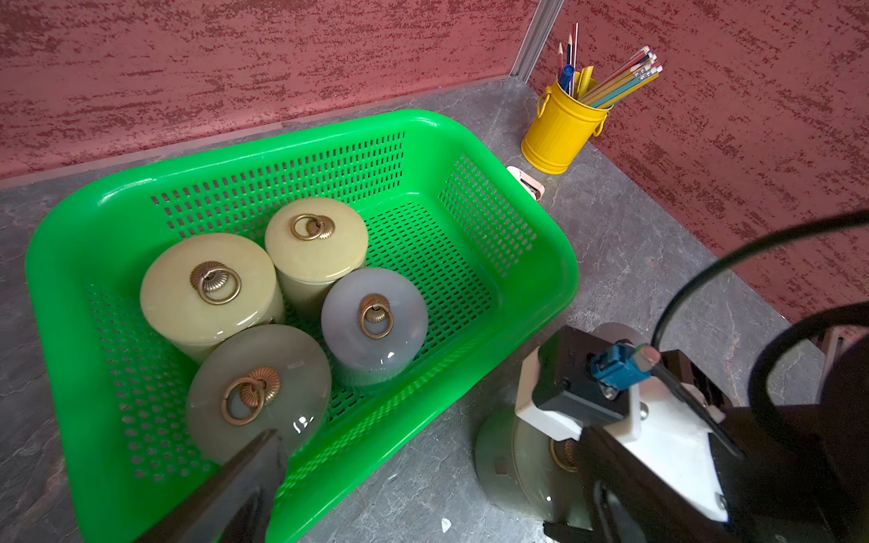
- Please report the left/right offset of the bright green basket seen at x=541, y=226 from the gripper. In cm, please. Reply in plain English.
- From here, 11.6cm right.
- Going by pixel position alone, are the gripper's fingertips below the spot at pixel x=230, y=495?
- No.
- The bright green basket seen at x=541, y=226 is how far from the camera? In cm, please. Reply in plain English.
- Approximately 32.3cm.
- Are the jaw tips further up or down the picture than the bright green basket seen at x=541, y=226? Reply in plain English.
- The jaw tips are further down in the picture.
